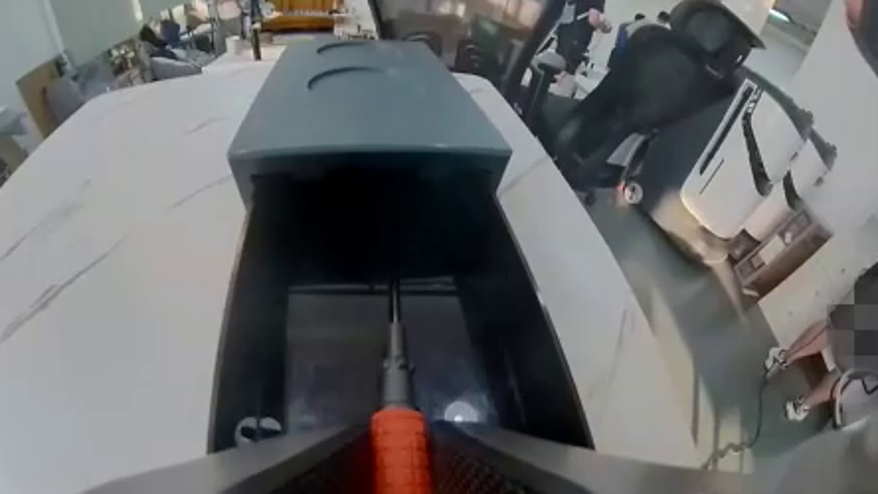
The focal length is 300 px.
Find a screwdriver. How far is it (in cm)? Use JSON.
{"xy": [400, 489], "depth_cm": 8.9}
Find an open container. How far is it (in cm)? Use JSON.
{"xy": [262, 311], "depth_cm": 13.6}
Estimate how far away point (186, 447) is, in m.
0.117
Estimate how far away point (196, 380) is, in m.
0.137
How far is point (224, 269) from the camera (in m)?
0.177
